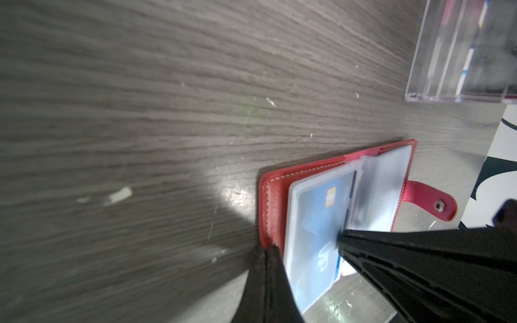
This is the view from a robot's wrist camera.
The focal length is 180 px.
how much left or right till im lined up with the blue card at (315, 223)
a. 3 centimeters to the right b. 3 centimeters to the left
a.

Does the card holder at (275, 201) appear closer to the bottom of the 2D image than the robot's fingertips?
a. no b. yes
a.

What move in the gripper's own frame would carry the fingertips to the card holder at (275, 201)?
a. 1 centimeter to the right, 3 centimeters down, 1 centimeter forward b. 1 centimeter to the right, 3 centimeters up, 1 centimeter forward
b.

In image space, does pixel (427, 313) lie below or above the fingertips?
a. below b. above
a.

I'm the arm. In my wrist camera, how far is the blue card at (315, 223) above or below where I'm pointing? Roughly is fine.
1 centimeter up

